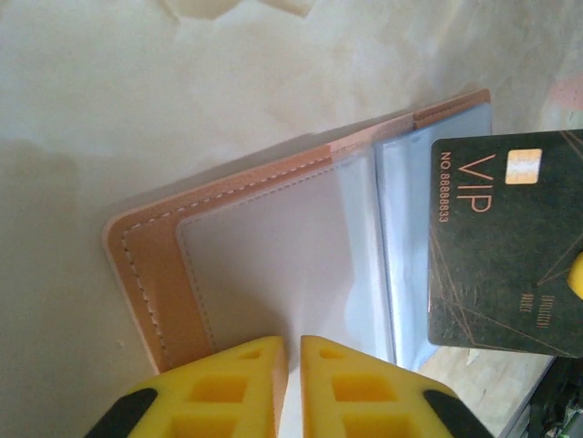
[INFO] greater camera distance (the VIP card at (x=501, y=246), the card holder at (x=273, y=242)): the VIP card
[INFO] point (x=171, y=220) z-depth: 0.075 meters
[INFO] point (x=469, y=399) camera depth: 0.206 meters
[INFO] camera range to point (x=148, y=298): 0.074 meters
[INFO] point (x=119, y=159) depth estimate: 0.067 meters
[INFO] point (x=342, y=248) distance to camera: 0.109 meters
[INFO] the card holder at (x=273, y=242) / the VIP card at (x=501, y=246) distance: 0.082 meters
